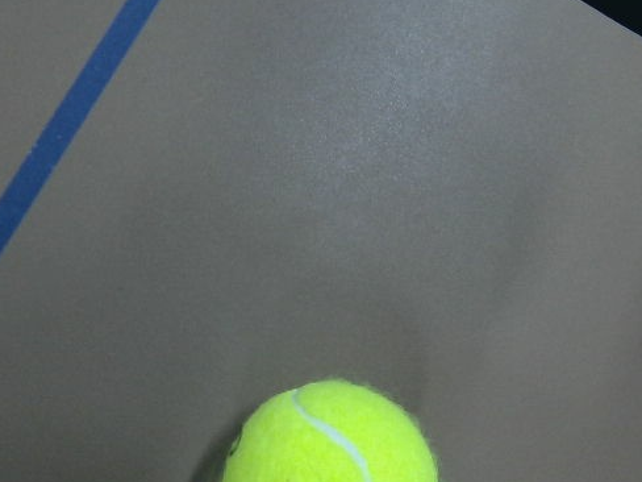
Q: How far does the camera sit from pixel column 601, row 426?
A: 23cm
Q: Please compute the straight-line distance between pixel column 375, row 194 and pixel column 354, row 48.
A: 5cm
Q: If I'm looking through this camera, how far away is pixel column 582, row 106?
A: 24cm
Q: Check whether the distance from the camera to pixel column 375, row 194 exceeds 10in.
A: nope
